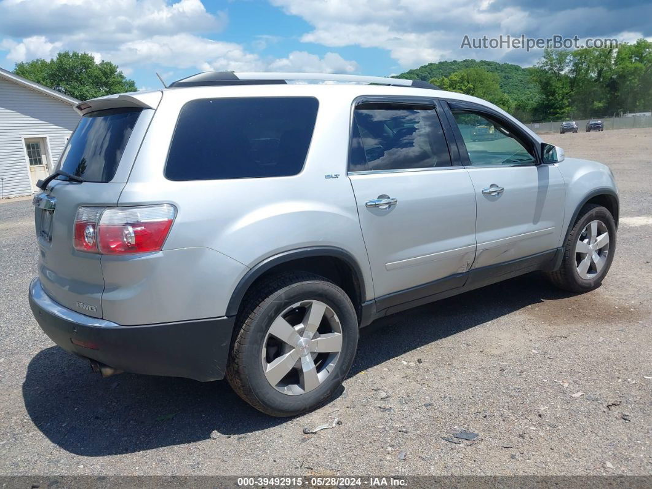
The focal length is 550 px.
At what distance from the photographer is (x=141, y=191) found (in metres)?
2.75

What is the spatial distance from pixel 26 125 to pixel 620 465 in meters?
24.2

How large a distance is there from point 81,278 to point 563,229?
13.1 feet

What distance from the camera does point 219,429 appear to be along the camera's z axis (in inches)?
128

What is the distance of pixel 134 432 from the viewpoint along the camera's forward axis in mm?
3244

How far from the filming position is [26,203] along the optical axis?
59.7 feet

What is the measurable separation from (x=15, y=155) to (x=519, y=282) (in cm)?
2176

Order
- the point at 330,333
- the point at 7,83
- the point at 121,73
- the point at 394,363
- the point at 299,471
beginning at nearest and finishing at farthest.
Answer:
the point at 299,471
the point at 330,333
the point at 394,363
the point at 7,83
the point at 121,73

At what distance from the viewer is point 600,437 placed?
2.96 m

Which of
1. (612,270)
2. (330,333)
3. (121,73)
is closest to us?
(330,333)

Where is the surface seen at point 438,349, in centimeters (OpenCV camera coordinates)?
(87, 81, 424)

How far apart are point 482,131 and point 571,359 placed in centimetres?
194

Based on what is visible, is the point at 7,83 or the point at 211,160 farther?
the point at 7,83

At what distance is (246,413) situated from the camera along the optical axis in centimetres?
343

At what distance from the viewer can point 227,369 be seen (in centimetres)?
309

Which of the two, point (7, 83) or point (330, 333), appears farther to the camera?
point (7, 83)

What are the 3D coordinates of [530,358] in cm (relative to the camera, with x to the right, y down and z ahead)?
(149, 83, 398)

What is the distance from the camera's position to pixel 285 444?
305cm

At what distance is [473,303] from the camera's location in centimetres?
527

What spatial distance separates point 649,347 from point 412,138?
2.36 m

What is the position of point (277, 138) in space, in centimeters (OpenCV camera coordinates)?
(-29, -63, 326)

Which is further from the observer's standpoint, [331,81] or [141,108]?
[331,81]

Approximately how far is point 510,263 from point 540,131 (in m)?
78.2
